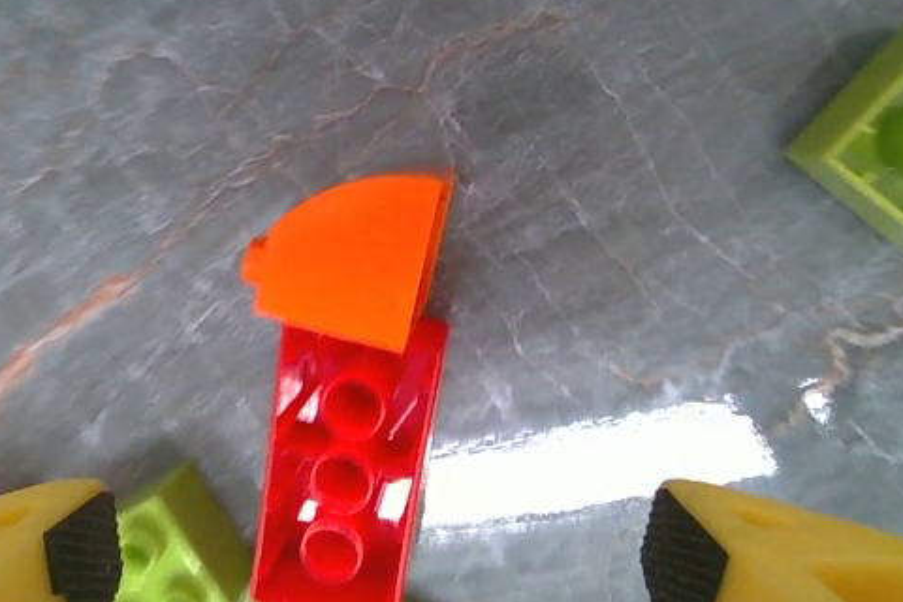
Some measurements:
Suppose the arm on whichever side of the frame is closer handles the green brick at pixel (x=887, y=147). Is that the right-side arm?
[1] yes
[2] no
-> 1
Which way, right or left in the camera view, would the green brick at pixel (x=887, y=147) need to slide to close the horizontal gap with the orange curved brick at pixel (x=343, y=266)?
[1] left
[2] right
-> 1
